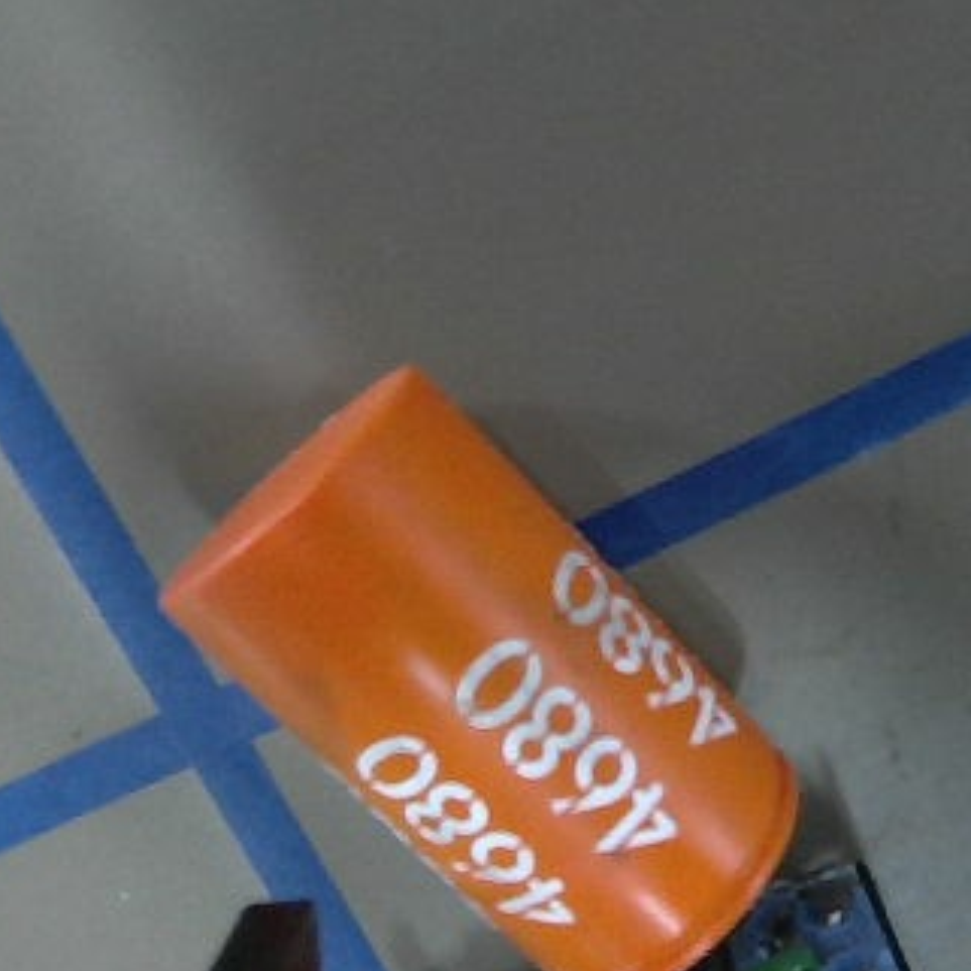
The lateral shift required before the jaws line up with the orange cylinder is 1.6 inches to the left.
Measured along the approach axis, the fingertips are short of the orange cylinder by 0.4 inches.
The gripper's vertical error to the orange cylinder, expressed in its own frame, is 1.3 inches up.
